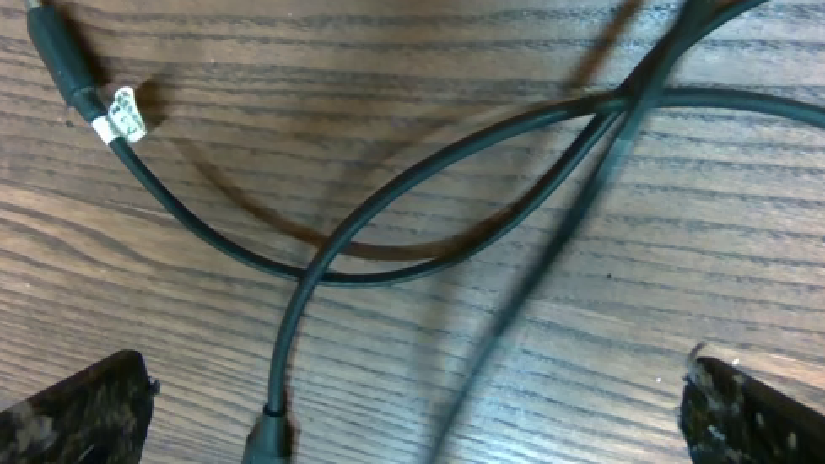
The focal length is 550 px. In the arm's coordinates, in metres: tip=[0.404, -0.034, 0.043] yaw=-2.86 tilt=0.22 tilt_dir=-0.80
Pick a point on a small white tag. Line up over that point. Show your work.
Small white tag: pixel (127, 122)
Where the gripper would land: (435, 272)
Gap right in the image ≈ -0.072 m
Gap up in the image ≈ 0.039 m
Image right, in the arm's axes = (cos(yaw), sin(yaw)) = (cos(-2.86), sin(-2.86)) = (-0.961, -0.278)
Image up, in the arm's axes = (-sin(yaw), cos(yaw)) = (0.278, -0.961)
Move = gap right * image right + gap up * image up = -0.072 * (-0.961, -0.278) + 0.039 * (0.278, -0.961) = (0.080, -0.017) m
Target = tip + move = (0.404, -0.034) + (0.080, -0.017) = (0.484, -0.051) m
Length of the move = sqrt(0.080^2 + (-0.017)^2) = 0.082 m
Lined up before moving (within 0.02 m)? 0.082 >= 0.02, so no
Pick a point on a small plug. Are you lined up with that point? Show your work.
Small plug: pixel (267, 456)
Where the gripper would land: (435, 272)
Gap right in the image ≈ -0.047 m
Gap up in the image ≈ -0.059 m
Image right, in the arm's axes = (cos(yaw), sin(yaw)) = (cos(-2.86), sin(-2.86)) = (-0.961, -0.278)
Image up, in the arm's axes = (-sin(yaw), cos(yaw)) = (0.278, -0.961)
Move = gap right * image right + gap up * image up = -0.047 * (-0.961, -0.278) + (-0.059) * (0.278, -0.961) = (0.029, 0.070) m
Target = tip + move = (0.404, -0.034) + (0.029, 0.070) = (0.433, 0.036) m
Length of the move = sqrt(0.029^2 + 0.070^2) = 0.076 m
Lined up (within 0.02 m)? 0.076 >= 0.02, so no
